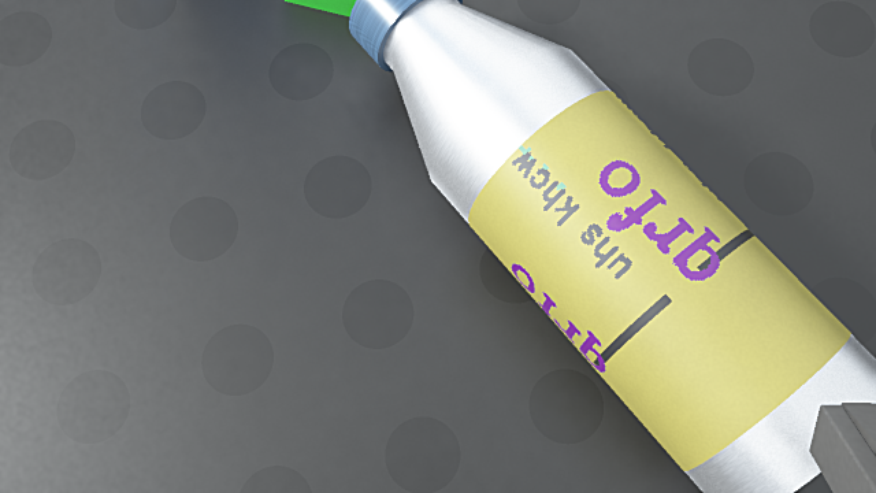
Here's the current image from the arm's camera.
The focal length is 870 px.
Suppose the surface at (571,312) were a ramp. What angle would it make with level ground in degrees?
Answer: 69°.
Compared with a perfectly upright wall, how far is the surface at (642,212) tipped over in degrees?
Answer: 90°.
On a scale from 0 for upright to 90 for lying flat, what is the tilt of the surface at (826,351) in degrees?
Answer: 67°.
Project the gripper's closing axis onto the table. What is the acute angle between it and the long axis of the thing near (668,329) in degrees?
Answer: 50°.
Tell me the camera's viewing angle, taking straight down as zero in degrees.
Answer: 19°.
